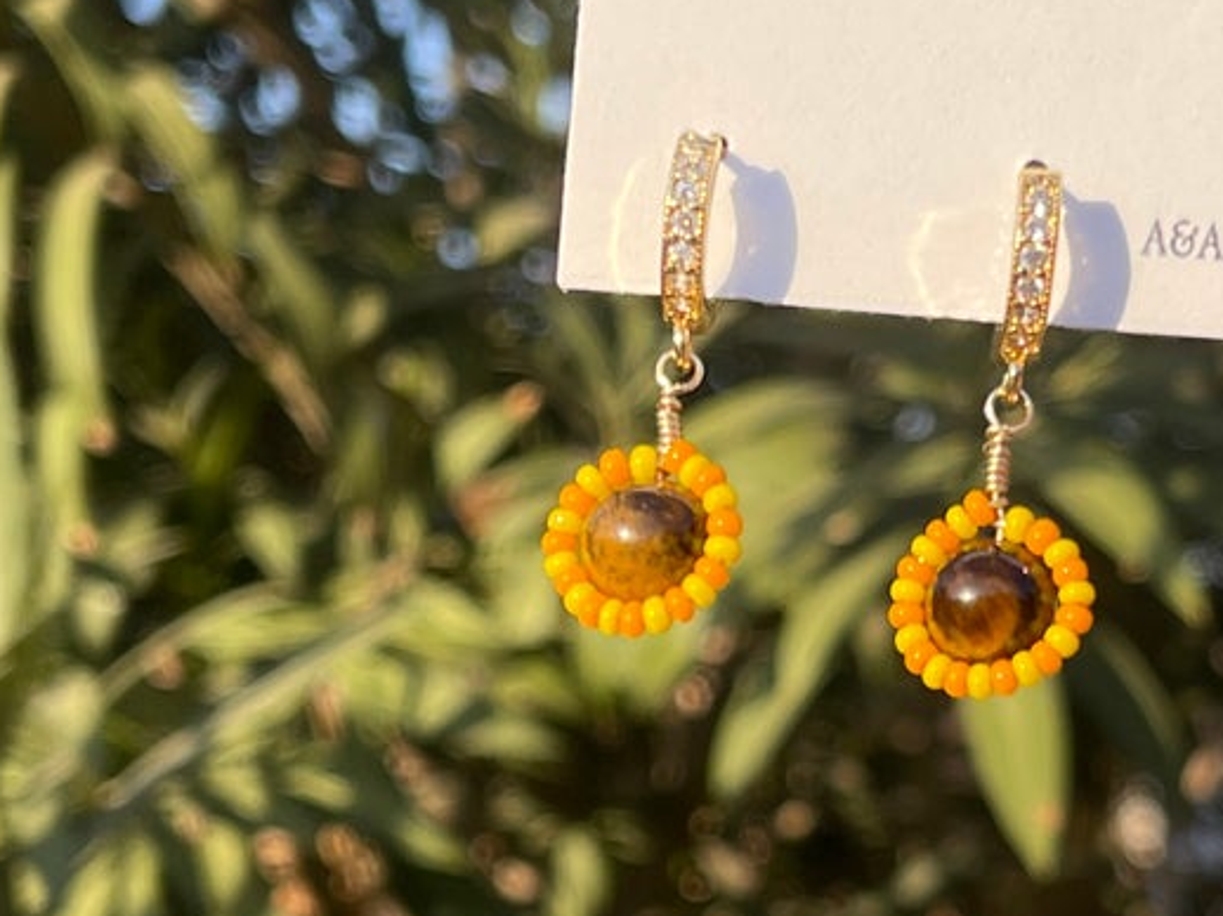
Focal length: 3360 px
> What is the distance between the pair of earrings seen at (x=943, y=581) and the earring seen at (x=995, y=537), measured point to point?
The distance is about 0.6 cm.
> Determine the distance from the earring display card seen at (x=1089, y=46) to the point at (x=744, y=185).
It comes to 2.4 cm.
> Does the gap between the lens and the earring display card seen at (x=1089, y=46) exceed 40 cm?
no
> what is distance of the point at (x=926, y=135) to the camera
That's 22.1 cm.
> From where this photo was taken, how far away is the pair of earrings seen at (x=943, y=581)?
22.9 cm.
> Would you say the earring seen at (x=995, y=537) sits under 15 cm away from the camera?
no
